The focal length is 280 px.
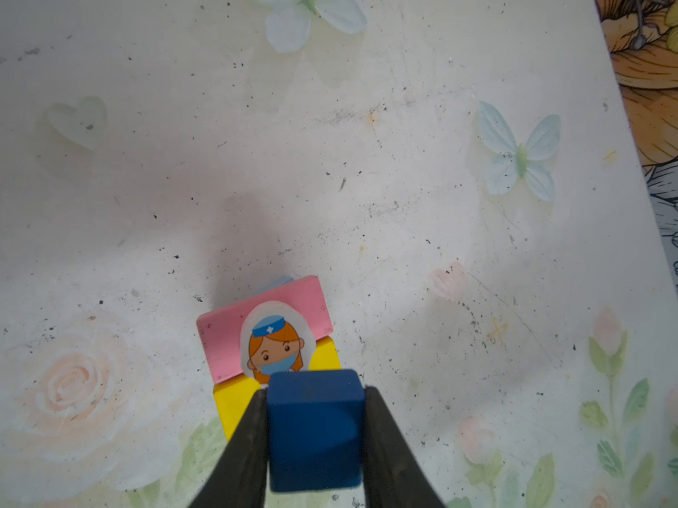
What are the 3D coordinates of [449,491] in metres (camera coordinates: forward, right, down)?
(0.255, 0.091, 0.186)

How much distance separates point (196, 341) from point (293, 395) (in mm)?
136

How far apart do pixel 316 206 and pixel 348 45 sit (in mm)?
131

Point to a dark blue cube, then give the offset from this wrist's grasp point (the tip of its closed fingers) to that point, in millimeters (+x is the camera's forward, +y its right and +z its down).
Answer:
(314, 429), offset (-10, 1, 1)

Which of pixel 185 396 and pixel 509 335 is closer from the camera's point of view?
pixel 185 396

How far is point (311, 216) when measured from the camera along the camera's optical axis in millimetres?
219

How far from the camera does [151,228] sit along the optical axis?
0.599 feet

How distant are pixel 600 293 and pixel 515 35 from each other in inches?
10.29

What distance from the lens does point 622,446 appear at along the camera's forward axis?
12.80 inches

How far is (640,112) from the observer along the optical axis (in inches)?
15.50

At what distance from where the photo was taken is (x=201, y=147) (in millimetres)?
194

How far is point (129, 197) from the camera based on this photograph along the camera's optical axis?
0.179 metres

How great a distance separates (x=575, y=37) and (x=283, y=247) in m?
0.380

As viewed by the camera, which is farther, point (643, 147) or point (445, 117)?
point (643, 147)

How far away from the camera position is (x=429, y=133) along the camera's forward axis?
0.257 meters

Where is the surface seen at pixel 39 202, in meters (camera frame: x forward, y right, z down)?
(0.162, -0.186, -0.030)

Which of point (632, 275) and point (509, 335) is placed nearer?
point (509, 335)

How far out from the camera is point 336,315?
0.225 metres
